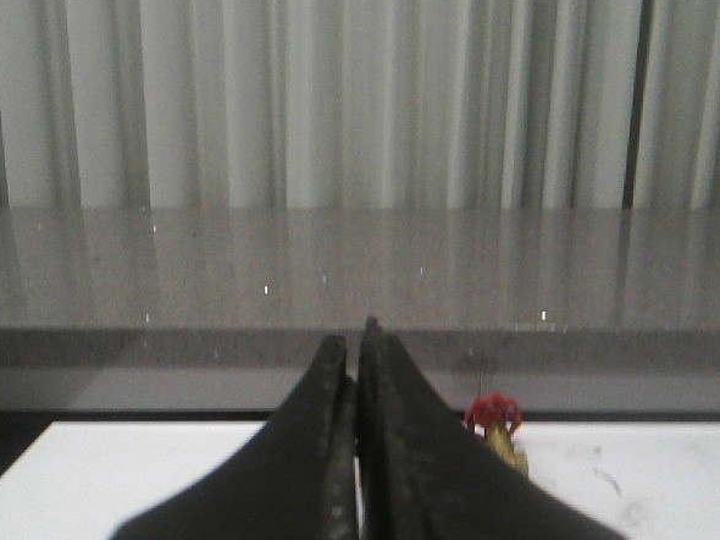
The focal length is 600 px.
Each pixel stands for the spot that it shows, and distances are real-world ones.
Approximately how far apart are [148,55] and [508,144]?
2.273 feet

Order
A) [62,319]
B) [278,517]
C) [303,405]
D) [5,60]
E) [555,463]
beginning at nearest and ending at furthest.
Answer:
1. [278,517]
2. [303,405]
3. [555,463]
4. [62,319]
5. [5,60]

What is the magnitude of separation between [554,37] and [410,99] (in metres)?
0.29

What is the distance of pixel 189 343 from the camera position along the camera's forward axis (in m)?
0.58

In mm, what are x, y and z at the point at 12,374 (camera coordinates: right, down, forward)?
(-340, 102, 599)

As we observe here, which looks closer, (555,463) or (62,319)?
(555,463)

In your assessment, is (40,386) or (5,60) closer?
(40,386)

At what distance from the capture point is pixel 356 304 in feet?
2.09

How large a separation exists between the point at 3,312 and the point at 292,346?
0.996 ft

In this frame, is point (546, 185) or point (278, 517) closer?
point (278, 517)

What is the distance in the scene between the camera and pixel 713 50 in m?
1.09

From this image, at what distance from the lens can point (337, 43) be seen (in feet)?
3.70

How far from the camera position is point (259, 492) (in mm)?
68

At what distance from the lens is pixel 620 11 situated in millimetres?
1077

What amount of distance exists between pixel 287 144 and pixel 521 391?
2.460 feet

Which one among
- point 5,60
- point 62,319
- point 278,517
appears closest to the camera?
point 278,517

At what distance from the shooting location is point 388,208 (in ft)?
3.90

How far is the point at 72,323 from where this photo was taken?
591 mm

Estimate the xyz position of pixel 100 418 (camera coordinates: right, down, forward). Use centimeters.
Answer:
(-25.9, 14.7, 61.1)

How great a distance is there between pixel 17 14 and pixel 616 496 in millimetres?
1211

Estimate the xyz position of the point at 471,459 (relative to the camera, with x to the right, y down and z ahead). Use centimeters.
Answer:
(1.4, 2.4, 7.8)

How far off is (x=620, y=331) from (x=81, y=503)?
0.48 m

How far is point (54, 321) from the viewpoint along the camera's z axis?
1.951 feet
